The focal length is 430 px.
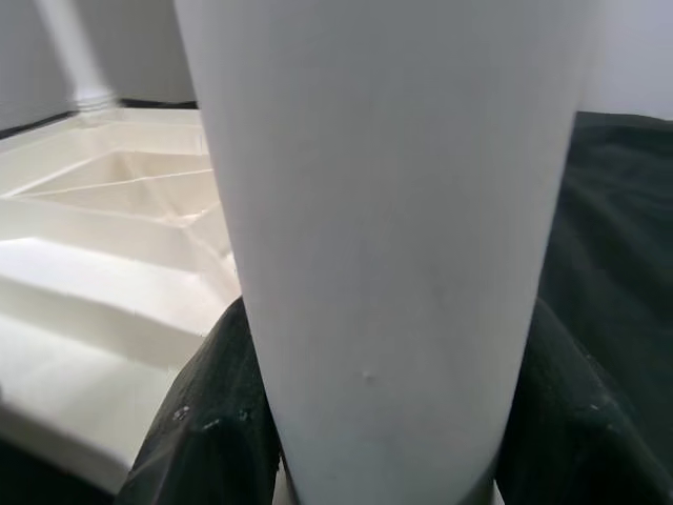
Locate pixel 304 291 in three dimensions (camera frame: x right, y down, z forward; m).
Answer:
(-0.004, 0.006, 0.054)

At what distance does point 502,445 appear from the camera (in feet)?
0.211

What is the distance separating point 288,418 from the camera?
61 mm

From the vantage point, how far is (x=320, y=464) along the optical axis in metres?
0.062

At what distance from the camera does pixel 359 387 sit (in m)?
0.055

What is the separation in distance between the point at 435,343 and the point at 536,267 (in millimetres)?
17

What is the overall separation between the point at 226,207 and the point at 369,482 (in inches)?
1.70

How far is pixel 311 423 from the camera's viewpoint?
0.060 meters

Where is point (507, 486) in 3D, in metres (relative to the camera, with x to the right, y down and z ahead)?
(0.026, 0.036, 0.064)

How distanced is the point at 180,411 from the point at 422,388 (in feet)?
0.108

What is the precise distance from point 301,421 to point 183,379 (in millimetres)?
19

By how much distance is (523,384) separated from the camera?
61 millimetres

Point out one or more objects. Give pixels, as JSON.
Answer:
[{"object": "leg", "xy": [389, 231]}]

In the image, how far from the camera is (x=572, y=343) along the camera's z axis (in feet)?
0.208

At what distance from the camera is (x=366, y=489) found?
0.061 metres
